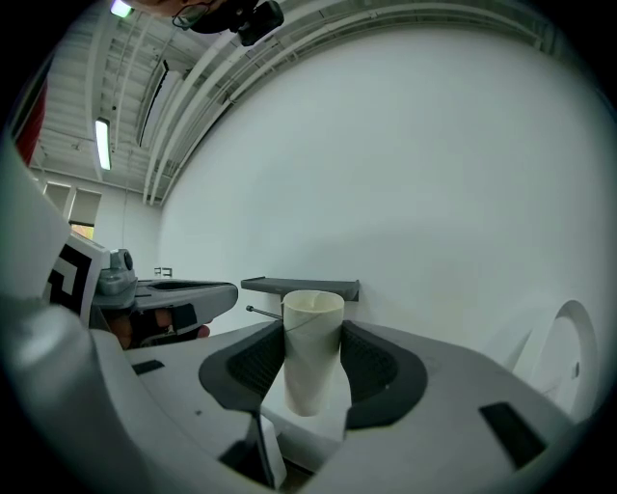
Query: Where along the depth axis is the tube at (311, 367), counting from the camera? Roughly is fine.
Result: About 9 cm.
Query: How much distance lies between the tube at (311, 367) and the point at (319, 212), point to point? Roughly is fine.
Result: About 33 cm.
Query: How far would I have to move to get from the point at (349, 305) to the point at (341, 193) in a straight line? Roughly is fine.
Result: About 26 cm.
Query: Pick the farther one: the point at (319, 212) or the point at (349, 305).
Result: The point at (319, 212).
